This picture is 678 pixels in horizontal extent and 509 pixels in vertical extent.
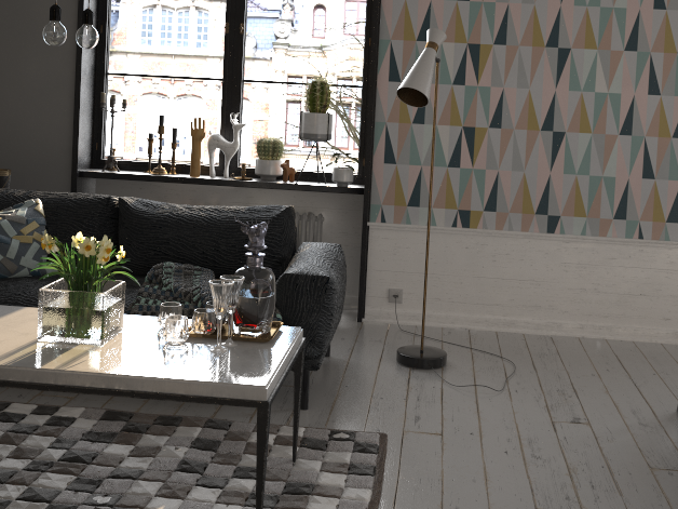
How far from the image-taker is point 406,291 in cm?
575

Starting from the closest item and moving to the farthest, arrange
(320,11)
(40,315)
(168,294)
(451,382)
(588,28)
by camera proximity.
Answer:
(40,315), (168,294), (451,382), (588,28), (320,11)

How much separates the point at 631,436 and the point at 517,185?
6.24ft

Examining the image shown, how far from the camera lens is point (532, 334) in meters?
5.69

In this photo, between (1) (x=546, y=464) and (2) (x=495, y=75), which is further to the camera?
(2) (x=495, y=75)

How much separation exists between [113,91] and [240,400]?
36.1 metres

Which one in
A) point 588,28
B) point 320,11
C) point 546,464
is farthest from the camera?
point 320,11

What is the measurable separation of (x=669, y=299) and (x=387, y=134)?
1.91m

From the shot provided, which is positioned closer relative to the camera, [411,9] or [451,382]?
[451,382]

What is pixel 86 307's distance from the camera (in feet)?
10.3

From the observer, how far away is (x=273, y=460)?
3614 millimetres

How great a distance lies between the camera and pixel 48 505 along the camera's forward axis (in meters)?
3.17

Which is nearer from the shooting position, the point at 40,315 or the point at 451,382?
the point at 40,315

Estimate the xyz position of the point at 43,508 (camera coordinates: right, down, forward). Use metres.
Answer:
(-0.93, 0.79, 3.15)

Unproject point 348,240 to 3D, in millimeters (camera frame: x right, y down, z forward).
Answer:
(59, -91, 6034)

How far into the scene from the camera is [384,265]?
5.74 m

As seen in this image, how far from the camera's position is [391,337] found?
17.9ft

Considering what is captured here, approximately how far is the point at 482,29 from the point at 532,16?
0.30 metres

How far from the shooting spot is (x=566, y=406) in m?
4.41

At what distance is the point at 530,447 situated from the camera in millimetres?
3898

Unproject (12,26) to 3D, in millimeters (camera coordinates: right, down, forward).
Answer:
(-1997, -1387, 5753)

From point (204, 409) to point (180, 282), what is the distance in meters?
0.57

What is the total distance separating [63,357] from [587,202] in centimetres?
347
